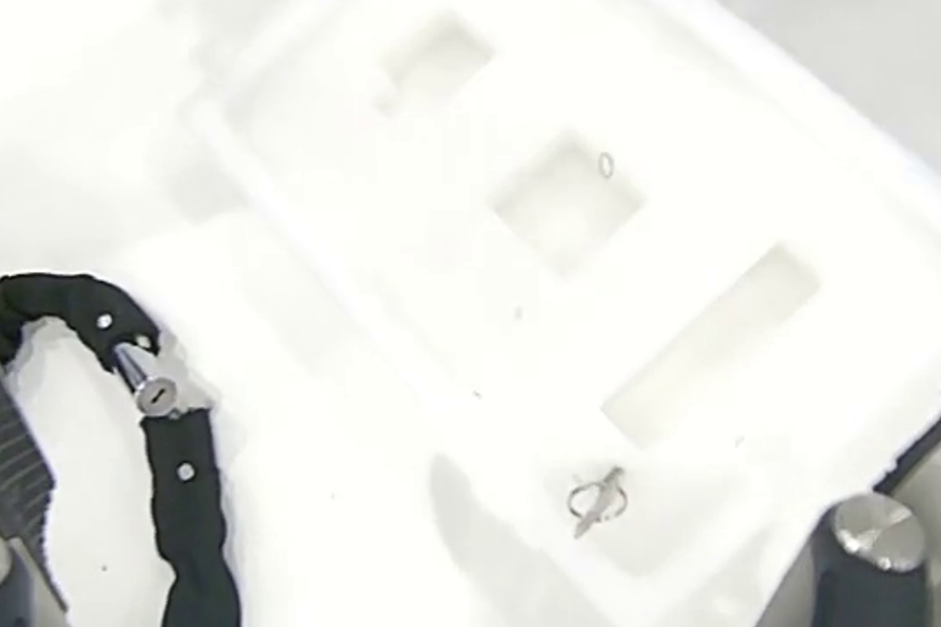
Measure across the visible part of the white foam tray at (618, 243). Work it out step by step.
Actual span ≈ 20.8 cm
Edges: (428, 406), (764, 42)
Span in pixels = √((764 − 428)² + (406 − 42)²) = 495 px
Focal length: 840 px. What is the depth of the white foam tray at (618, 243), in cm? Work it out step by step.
Depth = focal length × actual span ÷ span in pixels = 840 × 20.8 ÷ 495 = 35.3 cm
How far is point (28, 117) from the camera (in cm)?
45.2
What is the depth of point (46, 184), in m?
0.436
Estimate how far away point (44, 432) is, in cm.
39.5
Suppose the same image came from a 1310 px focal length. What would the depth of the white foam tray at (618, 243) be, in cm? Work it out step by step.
Depth = focal length × actual span ÷ span in pixels = 1310 × 20.8 ÷ 495 = 55.0 cm
